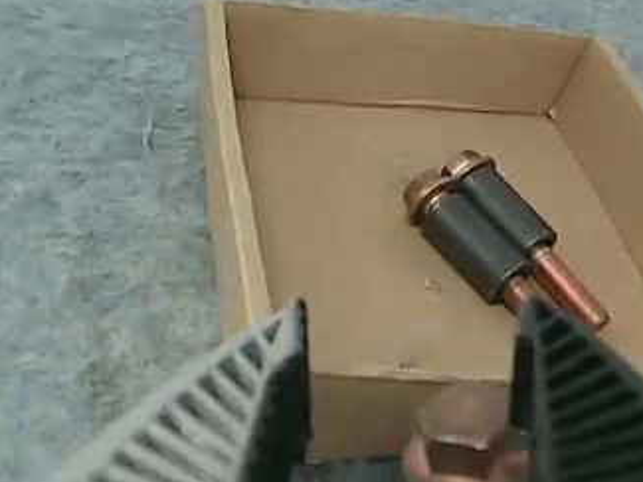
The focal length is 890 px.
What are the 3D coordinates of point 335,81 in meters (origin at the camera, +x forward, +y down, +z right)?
(0.336, -0.060, 0.005)

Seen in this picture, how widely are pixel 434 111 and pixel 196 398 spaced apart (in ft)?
0.853

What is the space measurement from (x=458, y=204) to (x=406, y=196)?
0.019 m

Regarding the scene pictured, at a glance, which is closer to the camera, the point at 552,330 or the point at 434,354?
the point at 552,330

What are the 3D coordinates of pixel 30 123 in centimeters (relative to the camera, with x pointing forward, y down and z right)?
(30.9, -4.0, -9.7)

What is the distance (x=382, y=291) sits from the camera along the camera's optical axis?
0.911 ft

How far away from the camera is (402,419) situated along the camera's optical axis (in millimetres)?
220

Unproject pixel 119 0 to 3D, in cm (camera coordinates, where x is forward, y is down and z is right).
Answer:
(37.0, -9.9, -8.2)

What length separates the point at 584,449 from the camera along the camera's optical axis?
3.69 inches

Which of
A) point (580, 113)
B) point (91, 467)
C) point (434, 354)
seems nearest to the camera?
point (91, 467)

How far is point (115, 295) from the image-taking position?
0.862 ft

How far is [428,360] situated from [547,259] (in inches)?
2.17

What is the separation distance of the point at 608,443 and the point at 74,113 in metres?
0.259

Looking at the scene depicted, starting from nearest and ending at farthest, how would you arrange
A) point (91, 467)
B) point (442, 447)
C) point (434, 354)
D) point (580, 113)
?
point (91, 467) < point (442, 447) < point (434, 354) < point (580, 113)

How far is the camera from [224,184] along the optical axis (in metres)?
0.250

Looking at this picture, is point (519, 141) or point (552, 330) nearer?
point (552, 330)

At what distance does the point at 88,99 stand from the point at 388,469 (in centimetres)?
17.2

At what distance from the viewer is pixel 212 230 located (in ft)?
0.915

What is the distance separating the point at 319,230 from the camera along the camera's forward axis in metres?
0.292

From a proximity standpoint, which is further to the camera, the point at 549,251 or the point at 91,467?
the point at 549,251

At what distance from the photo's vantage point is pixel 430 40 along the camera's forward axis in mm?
332

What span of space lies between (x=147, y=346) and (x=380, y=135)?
0.416ft

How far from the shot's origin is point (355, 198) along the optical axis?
1.004 ft
